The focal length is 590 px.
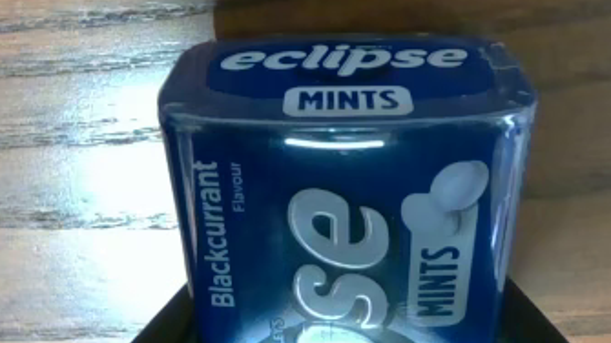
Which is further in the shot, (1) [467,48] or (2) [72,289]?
(2) [72,289]

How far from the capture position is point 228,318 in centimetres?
7.2

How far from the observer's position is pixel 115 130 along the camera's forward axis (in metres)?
0.09

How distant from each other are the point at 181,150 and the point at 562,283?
6.7 cm

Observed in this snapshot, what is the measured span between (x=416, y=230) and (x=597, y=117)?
35 mm

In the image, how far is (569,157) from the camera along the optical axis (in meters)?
0.08

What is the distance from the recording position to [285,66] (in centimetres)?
6.6

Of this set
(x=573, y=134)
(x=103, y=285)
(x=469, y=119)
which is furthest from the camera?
(x=103, y=285)

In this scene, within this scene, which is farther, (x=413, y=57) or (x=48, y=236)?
(x=48, y=236)

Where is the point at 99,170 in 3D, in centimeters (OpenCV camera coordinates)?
(-3.0, 0.0, 9.0)

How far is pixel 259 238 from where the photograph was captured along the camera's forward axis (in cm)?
6.6

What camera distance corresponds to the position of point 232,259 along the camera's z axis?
0.222 ft

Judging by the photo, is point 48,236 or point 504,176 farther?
point 48,236

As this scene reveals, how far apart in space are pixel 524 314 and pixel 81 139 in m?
0.07

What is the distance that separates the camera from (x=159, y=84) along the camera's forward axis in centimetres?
8.1

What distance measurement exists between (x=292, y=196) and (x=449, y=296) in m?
0.02

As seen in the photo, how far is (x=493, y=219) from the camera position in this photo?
6.4 centimetres

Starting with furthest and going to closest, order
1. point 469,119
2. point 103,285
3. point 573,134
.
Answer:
point 103,285 → point 573,134 → point 469,119

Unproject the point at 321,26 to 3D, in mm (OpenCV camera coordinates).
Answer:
(2, -19, 75)

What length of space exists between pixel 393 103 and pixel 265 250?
0.02 metres

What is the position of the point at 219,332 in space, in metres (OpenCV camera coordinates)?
(-0.010, 0.019, 0.073)

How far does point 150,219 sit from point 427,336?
0.152 feet

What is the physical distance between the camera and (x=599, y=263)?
0.305 feet
